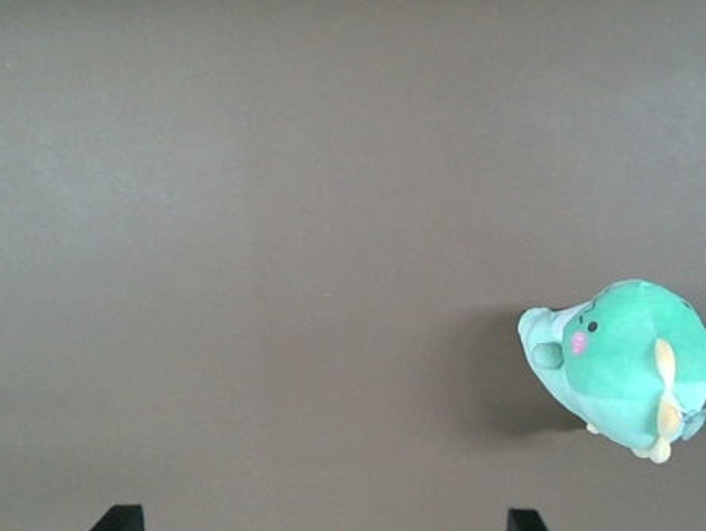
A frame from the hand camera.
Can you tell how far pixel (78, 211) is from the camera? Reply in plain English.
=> That's 60.2 centimetres.
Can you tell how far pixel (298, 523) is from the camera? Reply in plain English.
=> That's 61.5 centimetres.
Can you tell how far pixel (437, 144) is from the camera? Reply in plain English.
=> That's 58.3 centimetres.
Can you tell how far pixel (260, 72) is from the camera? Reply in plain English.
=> That's 58.6 centimetres.
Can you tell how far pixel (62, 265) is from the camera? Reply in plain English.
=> That's 60.7 centimetres.
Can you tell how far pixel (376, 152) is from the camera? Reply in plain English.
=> That's 58.6 centimetres.
